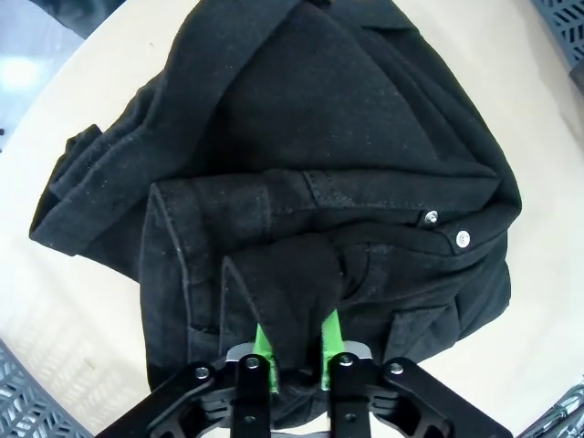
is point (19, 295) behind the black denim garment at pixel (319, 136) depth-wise yes
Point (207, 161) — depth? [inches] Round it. around 5 inches
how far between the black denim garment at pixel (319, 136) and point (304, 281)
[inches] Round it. around 2 inches
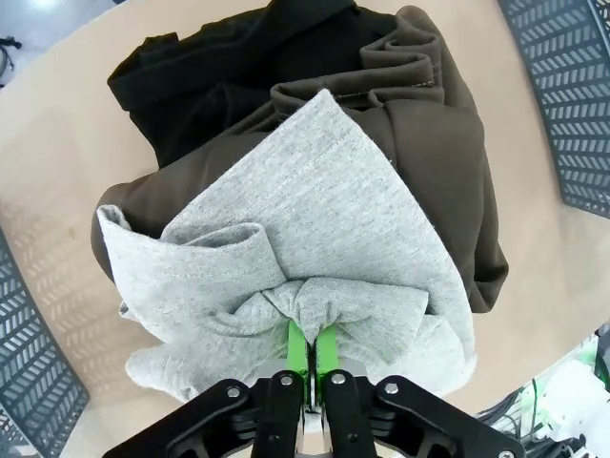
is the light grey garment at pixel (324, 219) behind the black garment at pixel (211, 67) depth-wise no
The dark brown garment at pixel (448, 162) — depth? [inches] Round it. around 5 inches
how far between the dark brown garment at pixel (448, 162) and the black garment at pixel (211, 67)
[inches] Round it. around 6 inches
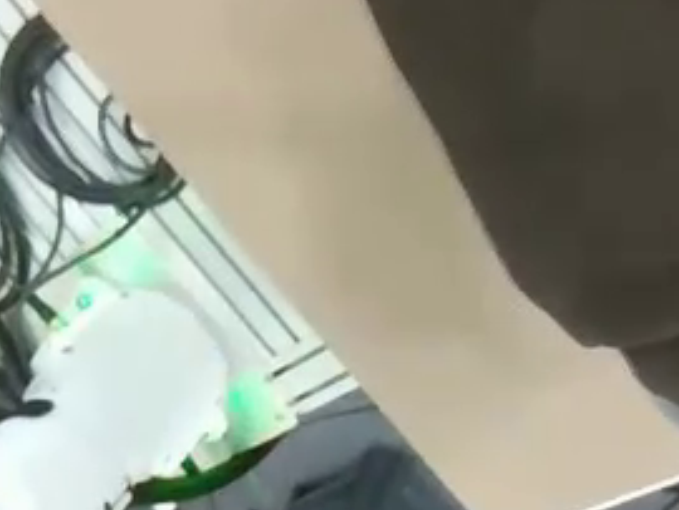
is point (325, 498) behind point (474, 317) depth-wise yes
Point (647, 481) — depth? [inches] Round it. around 20 inches
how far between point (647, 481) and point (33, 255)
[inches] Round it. around 22 inches
